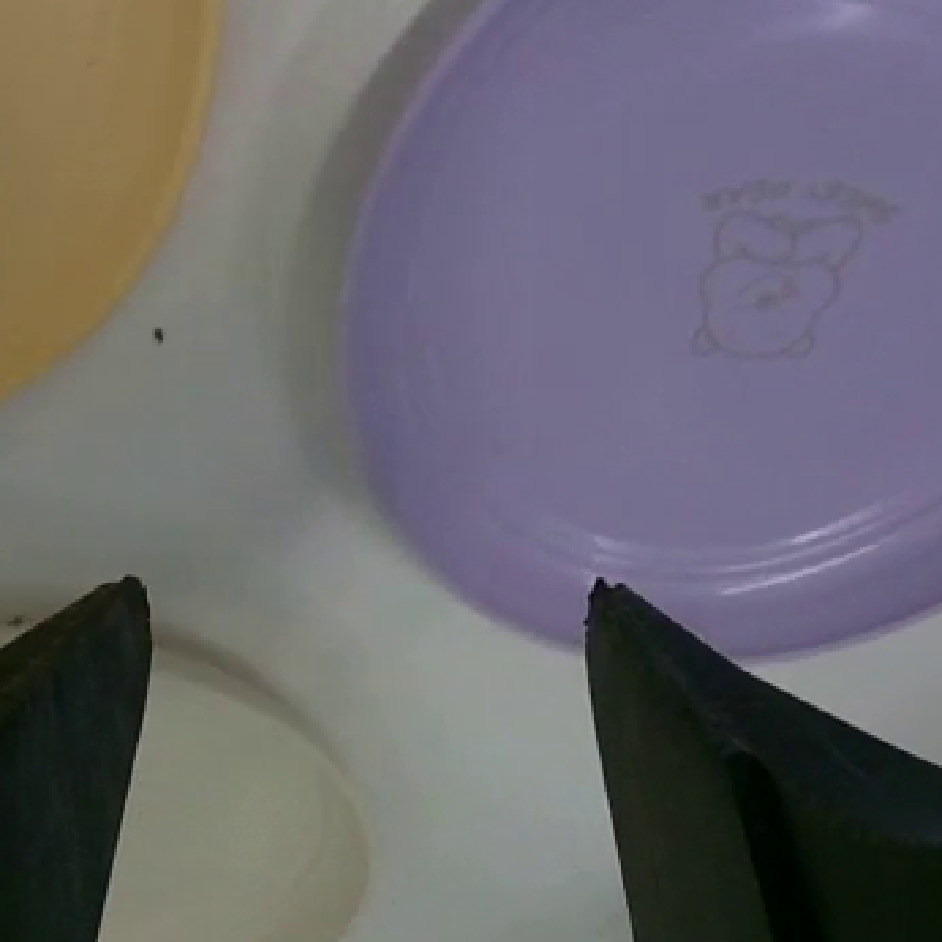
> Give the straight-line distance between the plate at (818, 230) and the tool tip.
5.8 in
